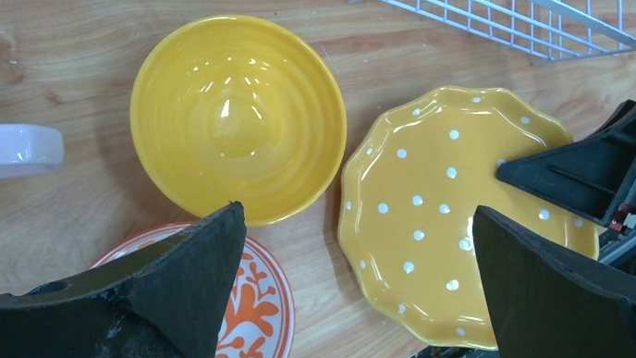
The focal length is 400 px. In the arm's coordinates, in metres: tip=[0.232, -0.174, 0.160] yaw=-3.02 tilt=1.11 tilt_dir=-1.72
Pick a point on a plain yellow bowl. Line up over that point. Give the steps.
Plain yellow bowl: pixel (238, 116)
Where the gripper would land: (278, 216)
Offset right in the picture ≈ -0.020 m
Offset up in the picture ≈ 0.065 m
Picture right, in the arm's axes = (cos(yaw), sin(yaw)) = (cos(-3.02), sin(-3.02)) = (-0.993, -0.121)
Picture up, in the arm's axes = (-sin(yaw), cos(yaw)) = (0.121, -0.993)
Move = offset right × picture right + offset up × picture up = -0.020 × (-0.993, -0.121) + 0.065 × (0.121, -0.993) = (0.028, -0.062) m
Goal = tip + move = (0.232, -0.174) + (0.028, -0.062) = (0.260, -0.236) m
Distance to move = √(0.028² + (-0.062)²) = 0.068 m
Lined up to begin with (within 0.02 m)? 0.068 ≥ 0.02, so no
